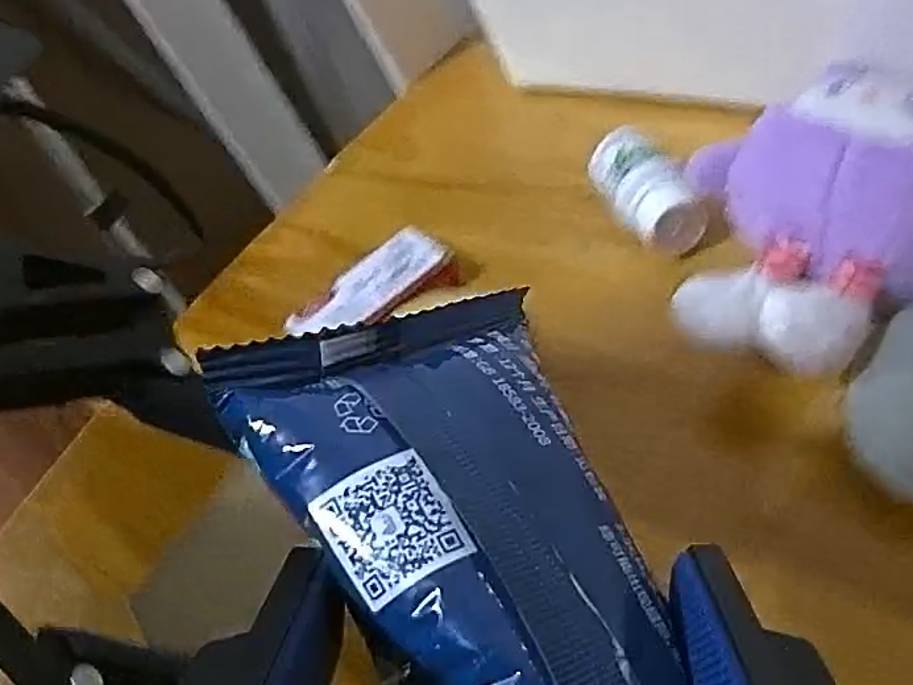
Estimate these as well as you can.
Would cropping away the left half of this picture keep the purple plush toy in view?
Yes.
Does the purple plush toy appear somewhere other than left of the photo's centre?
Yes.
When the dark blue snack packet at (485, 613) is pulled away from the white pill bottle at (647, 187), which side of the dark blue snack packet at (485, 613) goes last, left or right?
Right.
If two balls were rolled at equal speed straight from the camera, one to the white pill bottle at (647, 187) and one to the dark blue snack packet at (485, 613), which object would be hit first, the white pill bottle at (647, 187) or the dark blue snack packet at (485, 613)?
The dark blue snack packet.
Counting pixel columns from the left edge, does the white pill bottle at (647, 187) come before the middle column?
No.
